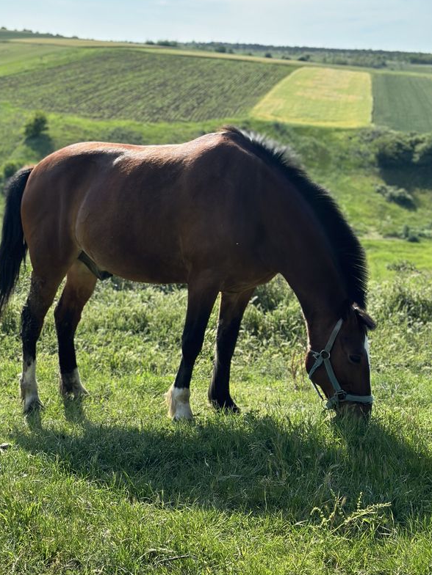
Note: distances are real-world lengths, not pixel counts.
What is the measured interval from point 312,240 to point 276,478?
80.0 inches

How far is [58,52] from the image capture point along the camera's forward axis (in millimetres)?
80028

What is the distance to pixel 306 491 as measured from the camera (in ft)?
13.0

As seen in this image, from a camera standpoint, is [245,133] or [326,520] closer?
[326,520]

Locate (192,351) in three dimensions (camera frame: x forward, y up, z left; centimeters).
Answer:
(547, -57, 21)

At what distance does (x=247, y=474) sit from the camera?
4.24 metres

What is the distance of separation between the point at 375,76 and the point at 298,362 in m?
75.8

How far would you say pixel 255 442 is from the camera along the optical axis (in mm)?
4585

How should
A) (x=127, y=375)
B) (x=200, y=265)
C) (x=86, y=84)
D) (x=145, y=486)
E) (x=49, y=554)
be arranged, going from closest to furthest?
(x=49, y=554) < (x=145, y=486) < (x=200, y=265) < (x=127, y=375) < (x=86, y=84)

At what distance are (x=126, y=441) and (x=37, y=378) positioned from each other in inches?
92.5

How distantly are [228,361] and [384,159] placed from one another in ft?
149

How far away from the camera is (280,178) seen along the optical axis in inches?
210

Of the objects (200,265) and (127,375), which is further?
(127,375)

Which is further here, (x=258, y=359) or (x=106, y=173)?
(x=258, y=359)

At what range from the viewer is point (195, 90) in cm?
6478

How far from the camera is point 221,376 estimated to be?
19.4 ft

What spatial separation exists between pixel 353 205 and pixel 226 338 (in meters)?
37.7

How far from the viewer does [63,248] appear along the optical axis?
614cm

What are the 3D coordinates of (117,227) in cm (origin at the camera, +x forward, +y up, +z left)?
(570, 55, 92)

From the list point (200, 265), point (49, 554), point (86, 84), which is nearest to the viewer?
point (49, 554)

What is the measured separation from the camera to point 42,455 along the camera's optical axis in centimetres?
449

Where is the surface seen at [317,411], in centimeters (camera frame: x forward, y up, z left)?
(537, -109, -89)

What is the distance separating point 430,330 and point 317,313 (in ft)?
12.7
